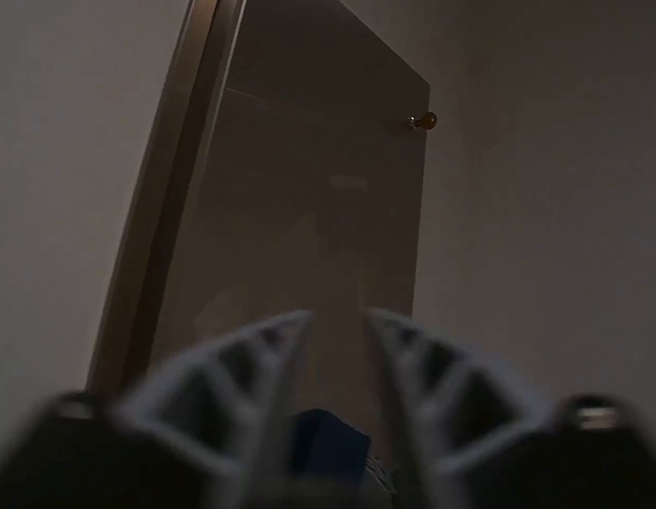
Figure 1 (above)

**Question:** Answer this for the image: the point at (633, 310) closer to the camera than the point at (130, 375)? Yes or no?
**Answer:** no

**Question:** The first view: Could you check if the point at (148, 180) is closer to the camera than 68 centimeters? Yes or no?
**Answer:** yes

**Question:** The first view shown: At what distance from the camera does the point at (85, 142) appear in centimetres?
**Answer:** approx. 35.4 centimeters

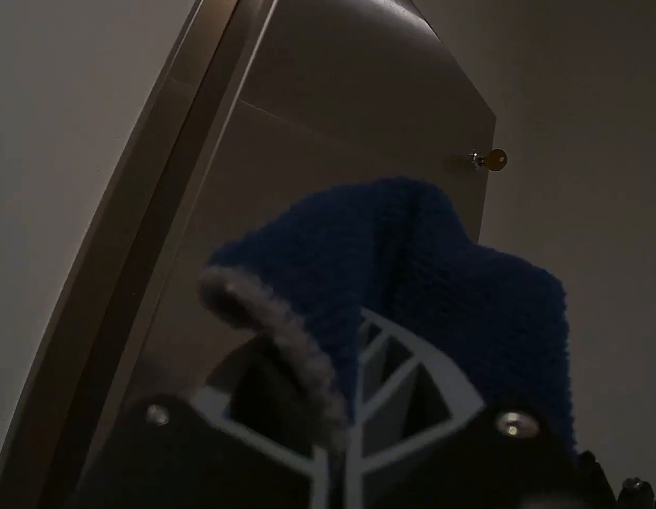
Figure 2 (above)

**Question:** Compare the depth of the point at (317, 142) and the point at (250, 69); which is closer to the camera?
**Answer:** the point at (250, 69)

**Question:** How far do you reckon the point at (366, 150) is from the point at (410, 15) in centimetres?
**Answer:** approx. 13.2 centimeters

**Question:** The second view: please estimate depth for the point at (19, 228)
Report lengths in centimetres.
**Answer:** approx. 23.4 centimeters

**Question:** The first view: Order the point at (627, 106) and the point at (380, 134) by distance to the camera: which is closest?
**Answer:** the point at (380, 134)

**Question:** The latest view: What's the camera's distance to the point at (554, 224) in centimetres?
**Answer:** approx. 64.4 centimeters

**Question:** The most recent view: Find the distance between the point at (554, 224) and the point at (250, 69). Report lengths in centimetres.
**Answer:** approx. 51.0 centimeters

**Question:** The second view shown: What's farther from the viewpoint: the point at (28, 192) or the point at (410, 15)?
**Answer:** the point at (410, 15)

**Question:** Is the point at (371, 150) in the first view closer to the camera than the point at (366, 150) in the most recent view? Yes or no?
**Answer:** no

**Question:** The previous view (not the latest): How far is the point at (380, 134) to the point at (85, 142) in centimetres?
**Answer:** approx. 30.2 centimeters

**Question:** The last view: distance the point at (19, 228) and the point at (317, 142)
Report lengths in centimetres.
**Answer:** approx. 17.0 centimeters

